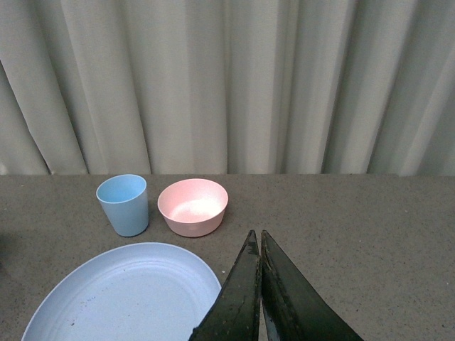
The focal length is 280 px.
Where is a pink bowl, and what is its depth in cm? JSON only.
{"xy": [192, 205], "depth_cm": 53.4}
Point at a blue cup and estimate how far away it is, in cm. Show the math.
Location: (122, 195)
Endpoints: (120, 175), (125, 235)
Apparent size = √((125 − 120)² + (235 − 175)²) = 60 px
True size ≈ 10.1 cm
Distance from the camera = focal length × true size ÷ apparent size = 280 × 10.1 ÷ 60 = 47.1 cm
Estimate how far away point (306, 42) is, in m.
0.52
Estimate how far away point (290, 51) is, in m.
0.53
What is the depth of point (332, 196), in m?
0.57
